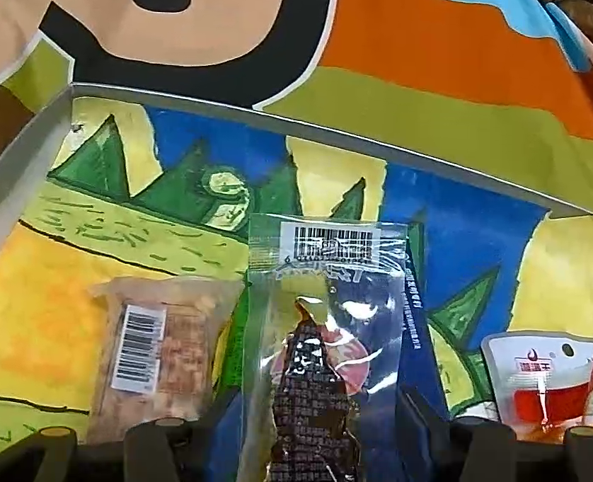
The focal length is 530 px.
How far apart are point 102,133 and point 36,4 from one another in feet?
0.325

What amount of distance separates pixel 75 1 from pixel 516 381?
31.7 cm

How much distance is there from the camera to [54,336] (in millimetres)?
190

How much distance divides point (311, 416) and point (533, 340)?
0.484 feet

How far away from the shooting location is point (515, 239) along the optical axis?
27.7cm

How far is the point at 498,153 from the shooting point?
0.313 metres

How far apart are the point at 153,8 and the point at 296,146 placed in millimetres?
140

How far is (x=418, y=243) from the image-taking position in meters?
0.265

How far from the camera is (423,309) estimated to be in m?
0.226

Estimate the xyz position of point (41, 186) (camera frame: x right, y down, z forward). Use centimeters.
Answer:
(-12.7, -2.8, 23.8)

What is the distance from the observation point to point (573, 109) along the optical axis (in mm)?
349

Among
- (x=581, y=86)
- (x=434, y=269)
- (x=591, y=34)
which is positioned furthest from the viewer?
(x=591, y=34)

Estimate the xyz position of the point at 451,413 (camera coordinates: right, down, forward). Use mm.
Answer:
(63, 70, 200)

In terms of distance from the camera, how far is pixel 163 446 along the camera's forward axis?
86 mm

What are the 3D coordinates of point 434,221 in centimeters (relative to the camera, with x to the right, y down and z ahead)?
(7.3, -1.1, 27.3)

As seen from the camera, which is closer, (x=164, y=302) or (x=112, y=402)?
(x=112, y=402)

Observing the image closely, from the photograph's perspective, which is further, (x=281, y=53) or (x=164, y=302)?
(x=281, y=53)

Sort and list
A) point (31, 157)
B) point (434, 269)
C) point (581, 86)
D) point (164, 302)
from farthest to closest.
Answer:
1. point (581, 86)
2. point (434, 269)
3. point (31, 157)
4. point (164, 302)

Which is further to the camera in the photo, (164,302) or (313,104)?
(313,104)

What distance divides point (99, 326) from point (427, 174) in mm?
181

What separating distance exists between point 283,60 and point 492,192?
15.3 cm

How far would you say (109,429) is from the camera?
0.460ft

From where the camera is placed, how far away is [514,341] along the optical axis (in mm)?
233
